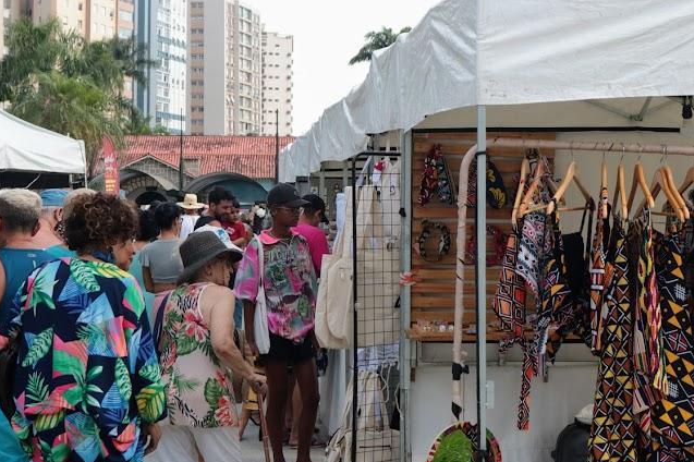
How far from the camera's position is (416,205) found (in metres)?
5.97

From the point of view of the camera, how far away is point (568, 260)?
4797 millimetres

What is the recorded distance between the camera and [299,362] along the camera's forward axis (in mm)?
7771

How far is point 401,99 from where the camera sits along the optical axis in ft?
16.7

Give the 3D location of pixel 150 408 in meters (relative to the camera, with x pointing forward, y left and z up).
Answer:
(4.17, 0.74, -0.67)

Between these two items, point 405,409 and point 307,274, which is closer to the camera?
point 405,409

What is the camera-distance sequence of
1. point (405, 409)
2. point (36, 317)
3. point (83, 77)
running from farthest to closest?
point (83, 77), point (405, 409), point (36, 317)

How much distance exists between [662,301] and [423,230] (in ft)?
5.62

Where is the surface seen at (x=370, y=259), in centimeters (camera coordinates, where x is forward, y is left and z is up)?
(647, -14, -17)

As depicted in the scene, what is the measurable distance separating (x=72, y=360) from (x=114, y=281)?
0.33m

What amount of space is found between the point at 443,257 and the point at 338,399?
3.00 m

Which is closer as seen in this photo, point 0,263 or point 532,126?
point 0,263

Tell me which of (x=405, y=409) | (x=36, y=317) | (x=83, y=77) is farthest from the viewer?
(x=83, y=77)

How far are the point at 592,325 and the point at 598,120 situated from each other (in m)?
1.66

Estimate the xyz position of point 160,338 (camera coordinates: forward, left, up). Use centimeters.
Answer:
(555, 94, -54)

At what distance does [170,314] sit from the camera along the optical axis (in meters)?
5.52

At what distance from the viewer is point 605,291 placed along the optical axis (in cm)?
456

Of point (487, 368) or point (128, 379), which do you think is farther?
point (487, 368)

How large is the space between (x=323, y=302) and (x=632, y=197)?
8.40 ft

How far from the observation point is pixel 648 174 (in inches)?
233

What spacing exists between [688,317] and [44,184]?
1646 cm

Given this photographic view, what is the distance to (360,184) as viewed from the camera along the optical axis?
712 centimetres

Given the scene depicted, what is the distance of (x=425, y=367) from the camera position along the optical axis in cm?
568
